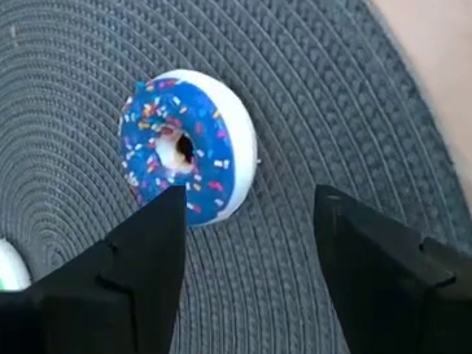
Operator: For the blue donut located at (186, 148), what's the left/right correction for the gripper, in millimetres? Leave out the unit. Positive means right.
Robot: -19
Operator: What is the projected distance from the fingertips to the blue donut located at (186, 148) along the approach direction, in millimetres? Leave out the unit.
Robot: 27
Operator: up or down, gripper frame, gripper line to the blue donut located at (186, 148), how far
In millimetres, please. Leave out the unit. Positive means down.
Robot: -3
